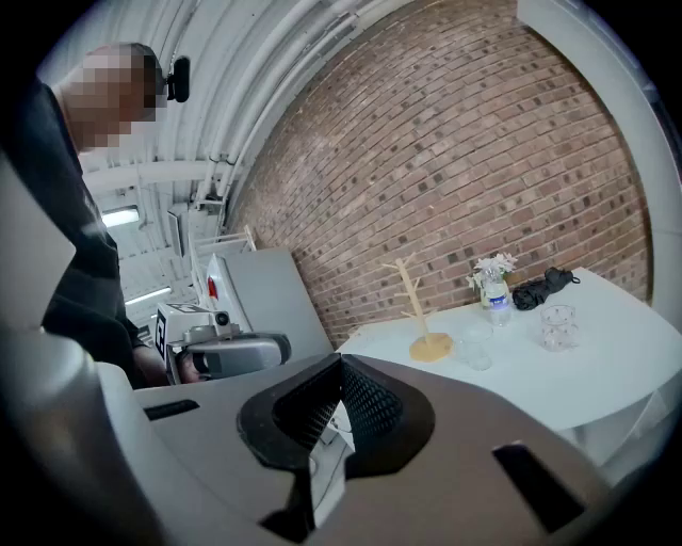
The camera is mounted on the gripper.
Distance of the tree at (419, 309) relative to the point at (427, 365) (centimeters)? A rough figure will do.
The direct distance between the point at (427, 365) and the tree at (419, 309) works out to 18 centimeters.

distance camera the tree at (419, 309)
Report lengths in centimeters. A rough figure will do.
The distance between the lens and the tree at (419, 309) is 50 centimeters.

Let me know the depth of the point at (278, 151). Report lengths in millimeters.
The camera is separated from the point at (278, 151) by 1113 millimeters.

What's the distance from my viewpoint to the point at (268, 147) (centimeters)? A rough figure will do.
The point at (268, 147) appears at a camera distance of 118 centimeters.

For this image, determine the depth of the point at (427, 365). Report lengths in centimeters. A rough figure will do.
The distance from the camera to the point at (427, 365) is 44 centimeters.

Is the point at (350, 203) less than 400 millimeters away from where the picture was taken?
No.

